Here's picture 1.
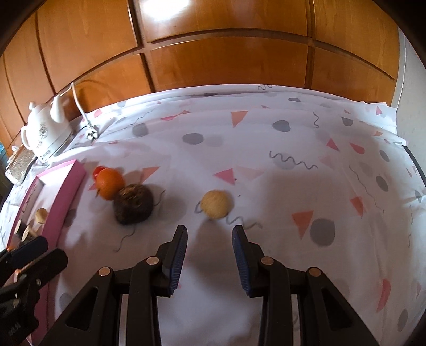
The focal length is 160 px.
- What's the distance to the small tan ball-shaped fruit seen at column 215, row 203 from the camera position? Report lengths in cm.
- 14.7 centimeters
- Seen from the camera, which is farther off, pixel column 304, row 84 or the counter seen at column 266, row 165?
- pixel column 304, row 84
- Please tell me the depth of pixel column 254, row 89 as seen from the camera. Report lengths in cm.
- 31.1 centimeters
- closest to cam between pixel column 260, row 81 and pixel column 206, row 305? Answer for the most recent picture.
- pixel column 206, row 305
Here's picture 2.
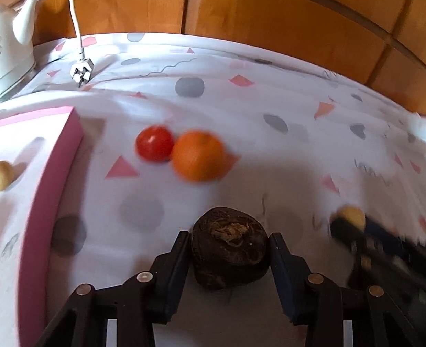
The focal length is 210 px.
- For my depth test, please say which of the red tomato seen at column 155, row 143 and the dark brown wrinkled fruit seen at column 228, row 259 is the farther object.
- the red tomato
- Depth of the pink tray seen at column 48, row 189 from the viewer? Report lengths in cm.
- 10.7 centimeters
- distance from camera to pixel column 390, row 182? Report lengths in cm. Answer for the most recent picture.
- 20.3 centimeters
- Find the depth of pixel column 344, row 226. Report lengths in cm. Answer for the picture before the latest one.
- 12.5 centimeters
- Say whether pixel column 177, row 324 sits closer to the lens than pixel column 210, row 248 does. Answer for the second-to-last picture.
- yes
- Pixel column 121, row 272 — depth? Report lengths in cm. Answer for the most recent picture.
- 10.7 centimeters
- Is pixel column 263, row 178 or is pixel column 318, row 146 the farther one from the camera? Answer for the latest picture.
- pixel column 318, row 146
